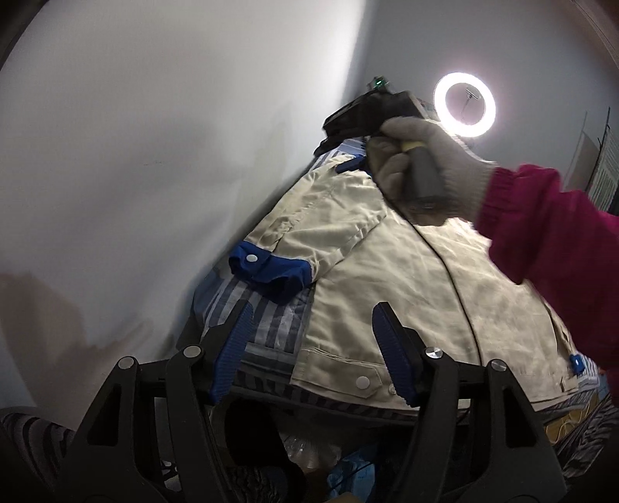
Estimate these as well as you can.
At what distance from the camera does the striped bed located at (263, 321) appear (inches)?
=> I'd say 9.9 inches.
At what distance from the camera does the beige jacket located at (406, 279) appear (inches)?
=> I'd say 13.6 inches.
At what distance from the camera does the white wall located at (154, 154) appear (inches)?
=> I'd say 5.8 inches.
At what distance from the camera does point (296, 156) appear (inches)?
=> I'd say 20.5 inches.
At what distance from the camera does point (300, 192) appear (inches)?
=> I'd say 18.5 inches.
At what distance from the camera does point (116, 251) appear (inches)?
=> I'd say 5.4 inches.
